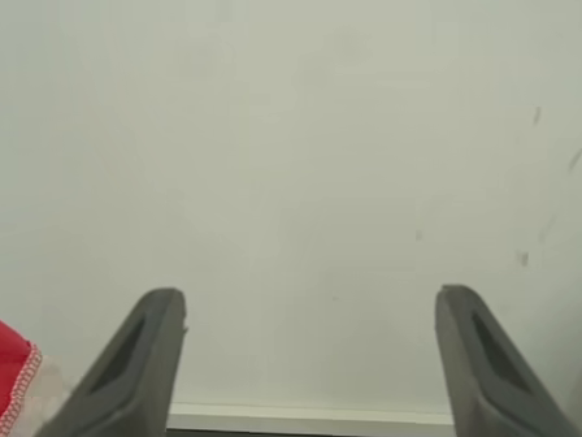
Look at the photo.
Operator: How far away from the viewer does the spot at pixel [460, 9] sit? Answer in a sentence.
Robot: I'd estimate 454 mm.
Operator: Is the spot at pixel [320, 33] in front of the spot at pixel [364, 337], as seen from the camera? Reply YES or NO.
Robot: YES
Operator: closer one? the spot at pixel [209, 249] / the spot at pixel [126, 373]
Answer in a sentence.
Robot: The spot at pixel [126, 373] is closest.
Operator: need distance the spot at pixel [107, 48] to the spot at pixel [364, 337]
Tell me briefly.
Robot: Roughly 327 mm in a straight line.
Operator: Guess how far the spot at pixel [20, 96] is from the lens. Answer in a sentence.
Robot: The spot at pixel [20, 96] sits about 546 mm away.
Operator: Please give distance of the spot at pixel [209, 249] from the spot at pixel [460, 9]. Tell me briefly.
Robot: Somewhere around 285 mm.
